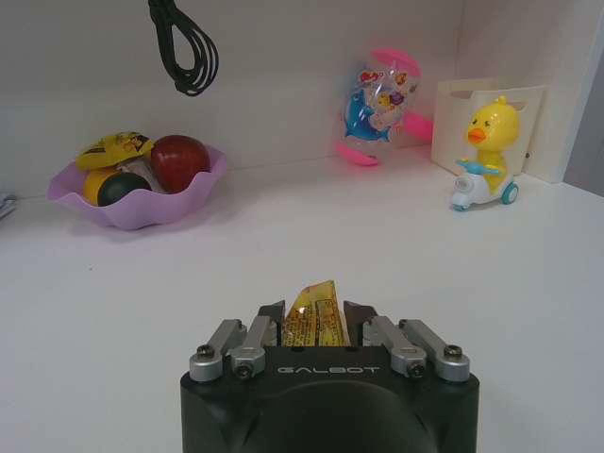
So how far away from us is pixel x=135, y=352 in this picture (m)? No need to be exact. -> Around 0.27 m.
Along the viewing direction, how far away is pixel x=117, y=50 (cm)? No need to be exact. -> Around 50 cm.
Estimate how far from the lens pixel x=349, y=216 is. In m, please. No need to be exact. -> 0.44 m.
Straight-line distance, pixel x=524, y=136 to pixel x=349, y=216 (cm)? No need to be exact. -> Close to 28 cm.
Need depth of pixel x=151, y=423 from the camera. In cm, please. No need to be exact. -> Pixel x=151, y=423 sits about 22 cm away.
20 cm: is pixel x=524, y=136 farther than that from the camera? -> yes
